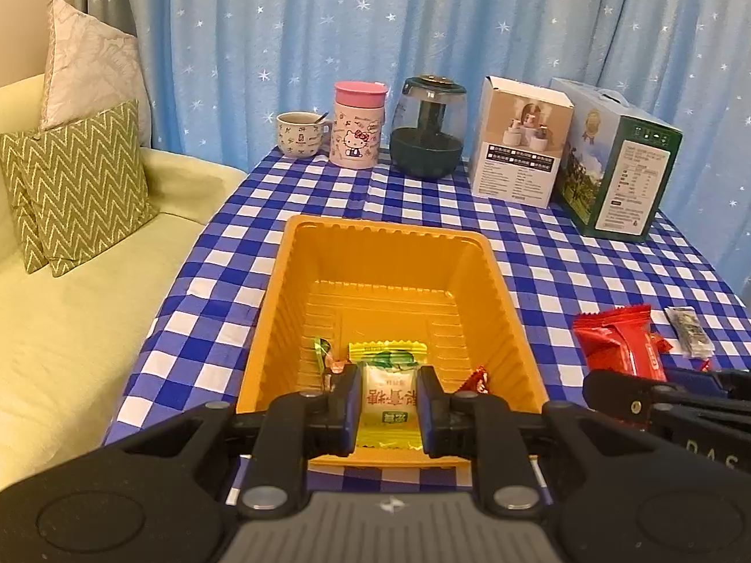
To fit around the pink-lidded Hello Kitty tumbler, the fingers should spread 8.0 centimeters.
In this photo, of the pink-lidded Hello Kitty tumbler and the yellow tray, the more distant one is the pink-lidded Hello Kitty tumbler.
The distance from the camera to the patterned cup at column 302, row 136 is 69.6 centimeters.
